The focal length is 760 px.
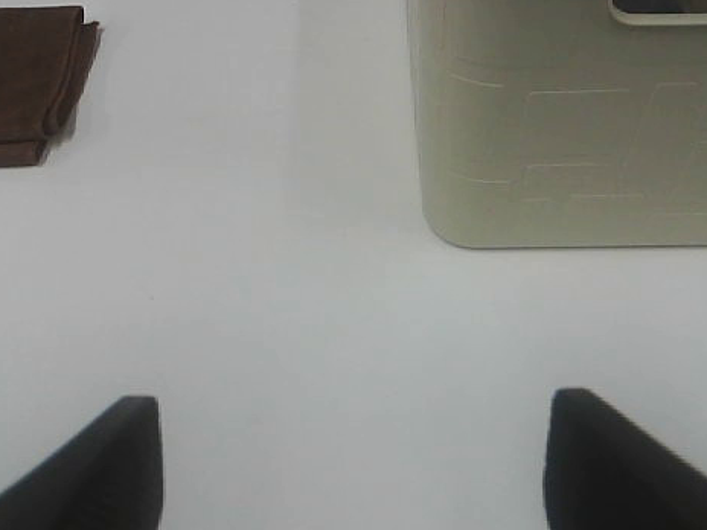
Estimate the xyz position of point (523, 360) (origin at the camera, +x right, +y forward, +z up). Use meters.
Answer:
(0.091, 0.413, -0.051)

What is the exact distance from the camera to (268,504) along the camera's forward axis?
0.365m

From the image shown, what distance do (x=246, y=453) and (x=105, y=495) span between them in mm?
296

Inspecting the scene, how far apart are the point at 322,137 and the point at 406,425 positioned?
0.227m

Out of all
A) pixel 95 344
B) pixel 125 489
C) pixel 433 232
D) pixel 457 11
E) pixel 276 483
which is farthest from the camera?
pixel 433 232

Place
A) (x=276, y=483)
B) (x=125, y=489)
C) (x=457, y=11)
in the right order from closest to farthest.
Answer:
(x=125, y=489)
(x=457, y=11)
(x=276, y=483)

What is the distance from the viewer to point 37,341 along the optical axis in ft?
1.396

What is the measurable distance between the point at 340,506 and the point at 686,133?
0.245 meters

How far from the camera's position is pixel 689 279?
44.6cm

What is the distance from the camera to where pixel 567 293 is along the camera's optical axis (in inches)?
17.35

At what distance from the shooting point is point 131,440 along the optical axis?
10.3cm

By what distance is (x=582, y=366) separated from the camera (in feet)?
1.345

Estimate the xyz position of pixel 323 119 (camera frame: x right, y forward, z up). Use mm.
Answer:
(-21, 542, 104)

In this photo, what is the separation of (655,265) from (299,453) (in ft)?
0.774

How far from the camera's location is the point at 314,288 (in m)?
0.447

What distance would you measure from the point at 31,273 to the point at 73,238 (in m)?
0.033

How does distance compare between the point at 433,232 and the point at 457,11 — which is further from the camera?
the point at 433,232

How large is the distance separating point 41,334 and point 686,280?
0.368 m

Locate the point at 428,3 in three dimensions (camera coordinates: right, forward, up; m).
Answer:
(0.034, 0.343, 0.118)

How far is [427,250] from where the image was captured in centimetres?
46.4

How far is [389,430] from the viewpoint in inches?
15.30

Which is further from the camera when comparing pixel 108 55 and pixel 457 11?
pixel 108 55

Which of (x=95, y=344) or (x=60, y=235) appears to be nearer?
(x=95, y=344)
